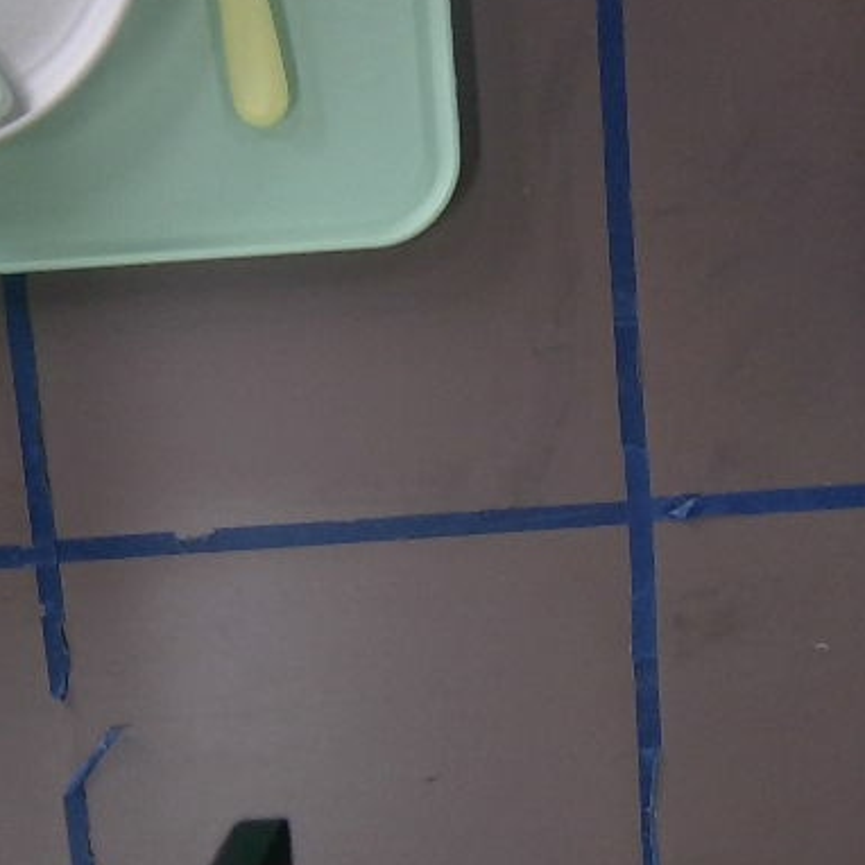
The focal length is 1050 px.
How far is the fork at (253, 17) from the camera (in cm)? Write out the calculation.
Physical size ≈ 2.1 cm
Edge pixels: (220, 22), (274, 15)
Apparent size = √((274 − 220)² + (22 − 15)²) = 54 px
Depth = focal length × physical size ÷ apparent size = 1050 × 2.1 ÷ 54 = 40.8 cm
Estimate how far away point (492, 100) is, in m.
0.41
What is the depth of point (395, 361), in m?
0.42
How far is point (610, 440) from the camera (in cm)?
42.1
